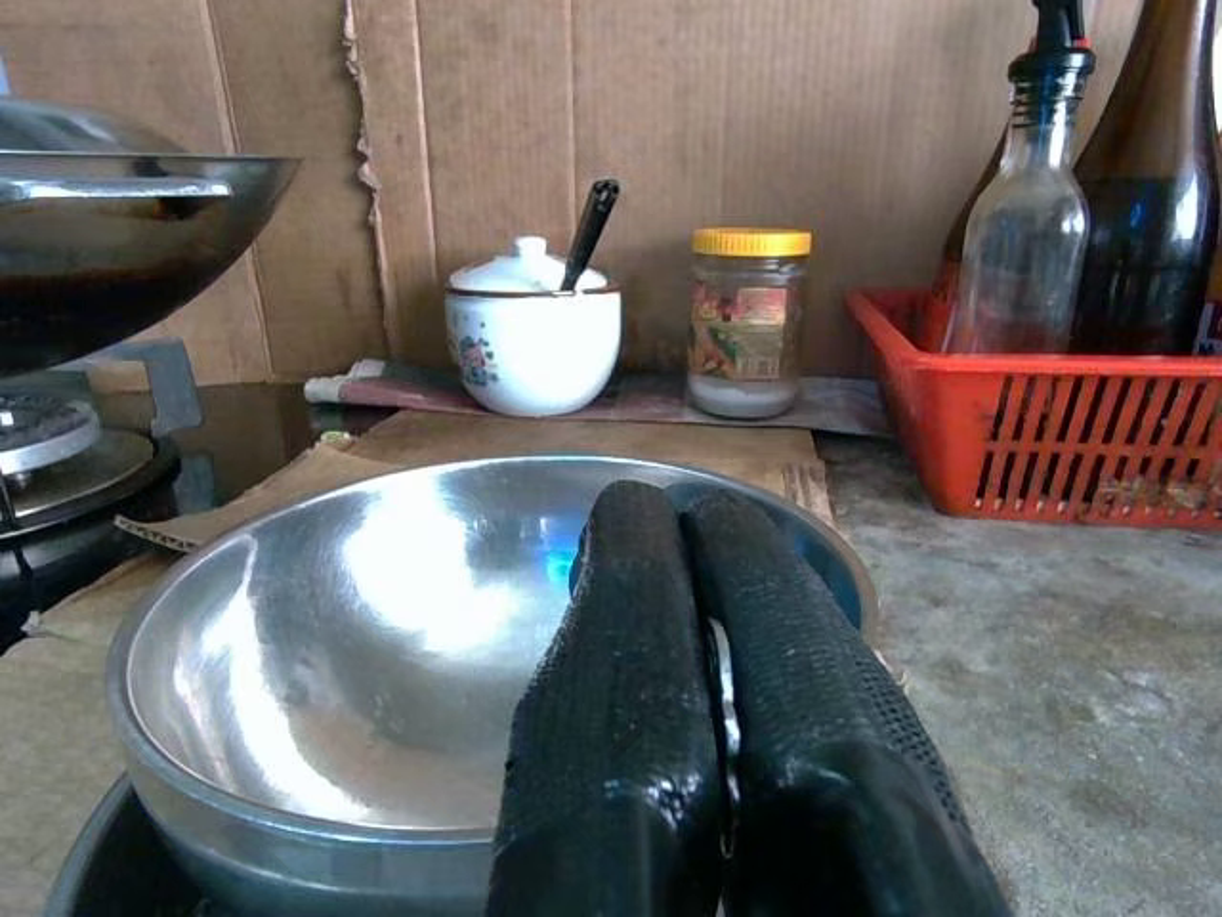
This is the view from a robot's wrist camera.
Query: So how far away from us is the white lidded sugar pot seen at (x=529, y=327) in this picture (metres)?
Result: about 0.474 metres
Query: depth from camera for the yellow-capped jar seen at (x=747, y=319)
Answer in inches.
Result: about 18.6 inches
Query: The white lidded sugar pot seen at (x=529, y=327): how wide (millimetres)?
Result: about 110 millimetres
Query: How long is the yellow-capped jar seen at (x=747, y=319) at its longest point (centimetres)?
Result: about 11.5 centimetres
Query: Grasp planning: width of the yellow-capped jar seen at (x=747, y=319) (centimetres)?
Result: about 6.7 centimetres
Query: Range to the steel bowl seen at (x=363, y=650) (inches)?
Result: about 7.8 inches
